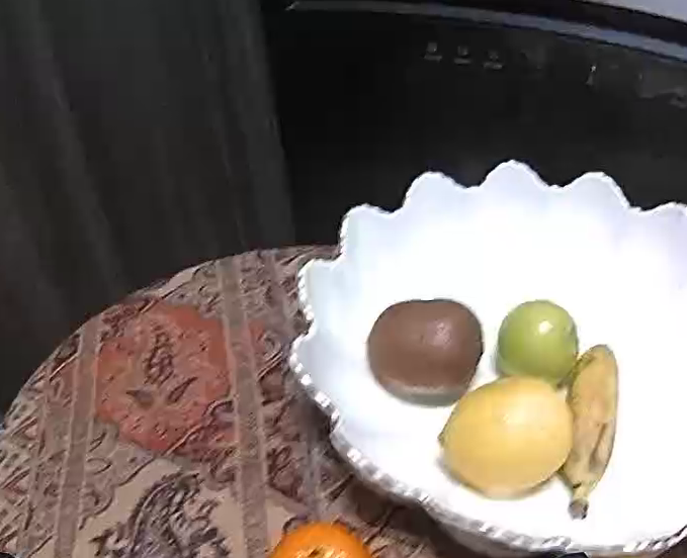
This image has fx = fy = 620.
Operator: How much farther than pixel (x=337, y=265) is pixel (x=634, y=37) from the camera? Answer in centimetres. Answer in JSON.
Robot: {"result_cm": 8.1}
Operator: What's the camera depth reading for pixel (x=562, y=383)? Answer in centimetres. Answer in JSON.
Robot: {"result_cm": 33.5}
Operator: how far away is pixel (x=404, y=122) from the camera in this shot
Answer in centimetres. Answer in JSON.
Robot: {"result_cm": 59.3}
Operator: From the camera's viewpoint, is pixel (x=100, y=552) closer in than pixel (x=683, y=174)? Answer in JSON.
Robot: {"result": true}
Operator: What distance is pixel (x=314, y=7) from the camera at? Answer in centimetres. Answer in JSON.
Robot: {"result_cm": 55.6}
